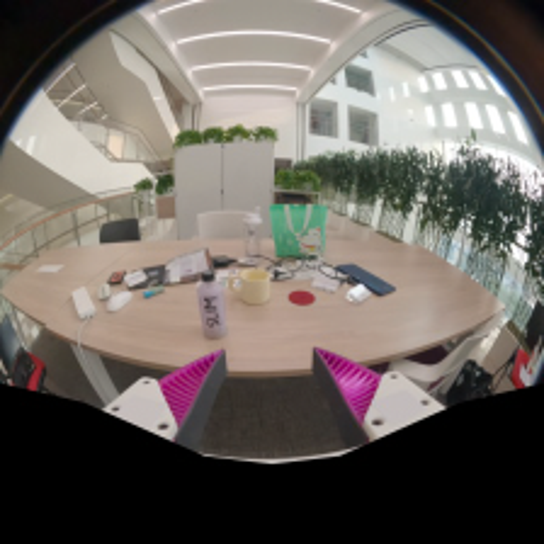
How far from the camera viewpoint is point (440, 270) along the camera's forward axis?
995mm

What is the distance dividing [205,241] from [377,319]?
3.552 ft

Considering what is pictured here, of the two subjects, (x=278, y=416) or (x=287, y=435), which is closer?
(x=287, y=435)

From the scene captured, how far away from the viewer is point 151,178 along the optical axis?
2949 mm

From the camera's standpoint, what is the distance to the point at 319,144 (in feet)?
20.107

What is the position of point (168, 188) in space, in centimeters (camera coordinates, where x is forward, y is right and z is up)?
(313.9, -180.1, 142.3)

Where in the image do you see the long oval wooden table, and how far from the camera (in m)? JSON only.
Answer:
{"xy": [365, 312], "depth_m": 0.630}

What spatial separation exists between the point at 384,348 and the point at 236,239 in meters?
1.113

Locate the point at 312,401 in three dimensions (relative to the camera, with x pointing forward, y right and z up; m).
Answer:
(1.277, 0.274, -0.928)

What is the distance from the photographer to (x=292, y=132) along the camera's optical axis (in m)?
6.505

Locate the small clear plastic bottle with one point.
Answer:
(210, 307)

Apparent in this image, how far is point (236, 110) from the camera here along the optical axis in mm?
5995

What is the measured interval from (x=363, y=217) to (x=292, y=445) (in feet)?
12.465

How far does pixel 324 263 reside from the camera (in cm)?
99.1

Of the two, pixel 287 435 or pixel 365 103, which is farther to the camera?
pixel 365 103

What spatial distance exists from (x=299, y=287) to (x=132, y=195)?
4679 mm

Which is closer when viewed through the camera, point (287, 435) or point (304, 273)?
point (304, 273)

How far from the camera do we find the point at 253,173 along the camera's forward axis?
9.932 ft

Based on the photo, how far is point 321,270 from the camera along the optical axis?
910 millimetres
